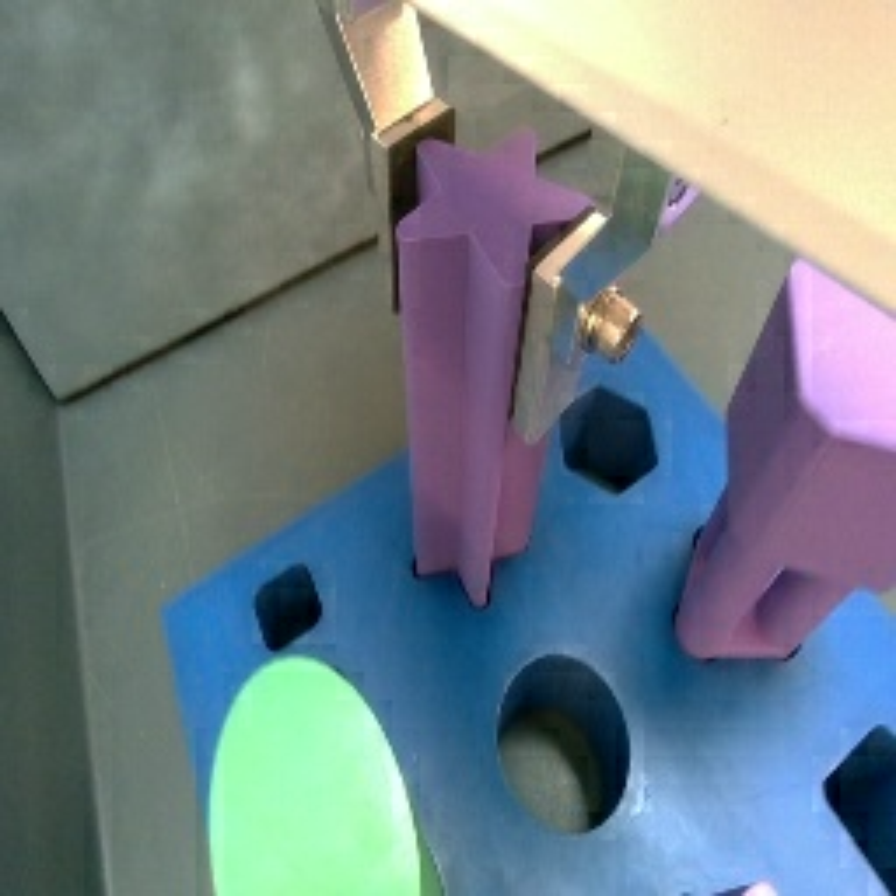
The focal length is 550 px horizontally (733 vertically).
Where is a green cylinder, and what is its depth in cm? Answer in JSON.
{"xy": [316, 789], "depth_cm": 8.2}
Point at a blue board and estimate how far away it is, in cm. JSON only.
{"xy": [351, 603], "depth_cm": 20.8}
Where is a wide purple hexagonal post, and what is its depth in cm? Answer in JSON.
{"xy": [789, 474], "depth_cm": 12.0}
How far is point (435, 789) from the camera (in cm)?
17.7
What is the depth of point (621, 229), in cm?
10.4
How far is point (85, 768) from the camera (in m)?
0.23
